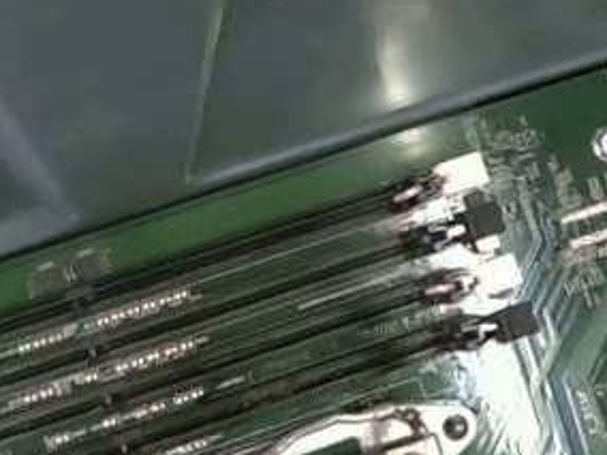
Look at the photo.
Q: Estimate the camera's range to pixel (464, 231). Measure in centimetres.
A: That's 17.4 cm.
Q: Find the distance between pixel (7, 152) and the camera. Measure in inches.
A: It's about 4.1 in away.
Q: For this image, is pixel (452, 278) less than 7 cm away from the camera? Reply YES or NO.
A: NO
